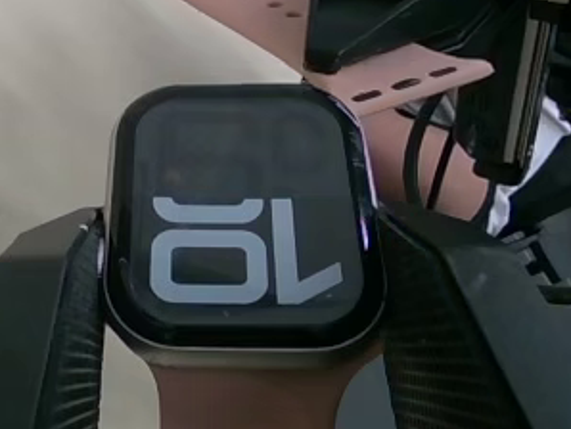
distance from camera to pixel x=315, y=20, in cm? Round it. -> 12 centimetres
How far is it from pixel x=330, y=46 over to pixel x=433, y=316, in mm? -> 55 millimetres
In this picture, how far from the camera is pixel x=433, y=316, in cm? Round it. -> 8 centimetres
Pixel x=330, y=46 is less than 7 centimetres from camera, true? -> No
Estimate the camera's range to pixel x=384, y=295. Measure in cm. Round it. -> 9 centimetres
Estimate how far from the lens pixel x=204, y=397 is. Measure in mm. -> 93 millimetres
